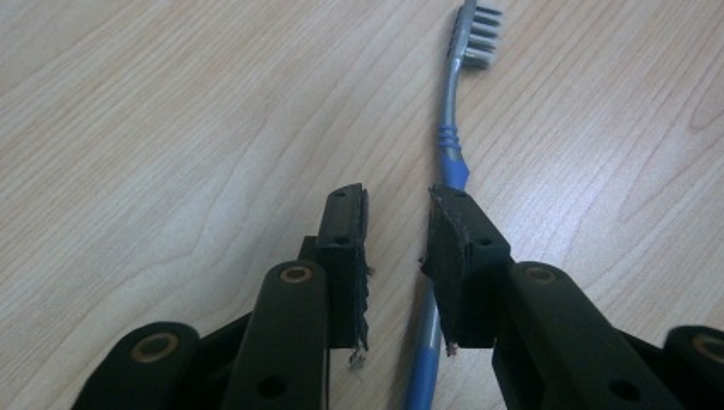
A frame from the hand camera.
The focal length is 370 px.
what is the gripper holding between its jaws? nothing, the gap is empty
Distance of the handle at (449, 146) from the lens, in inches? 5.5
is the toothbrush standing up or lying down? it's lying down on the wood-grain surface.
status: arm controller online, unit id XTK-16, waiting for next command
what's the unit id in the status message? the unit id is XTK-16.
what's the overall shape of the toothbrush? long and thin
For the log: distance between the handle at (449, 146) and the spot at pixel (709, 217), in inches? 4.2
So how far away from us is the spot at pixel (432, 130) in this picture, in inches? 5.9
